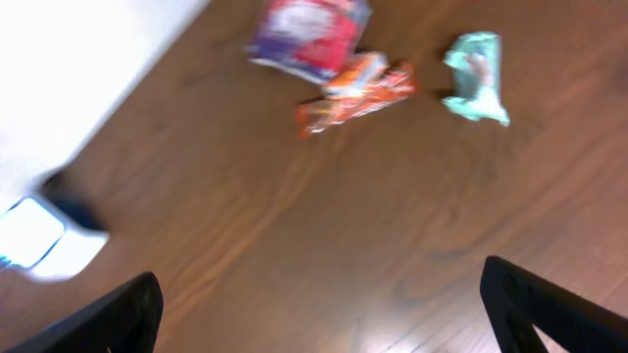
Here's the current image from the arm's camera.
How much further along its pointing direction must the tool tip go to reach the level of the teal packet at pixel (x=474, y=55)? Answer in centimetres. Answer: Roughly 37.4cm.
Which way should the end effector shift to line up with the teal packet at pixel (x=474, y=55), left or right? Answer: Right for the teal packet at pixel (x=474, y=55).
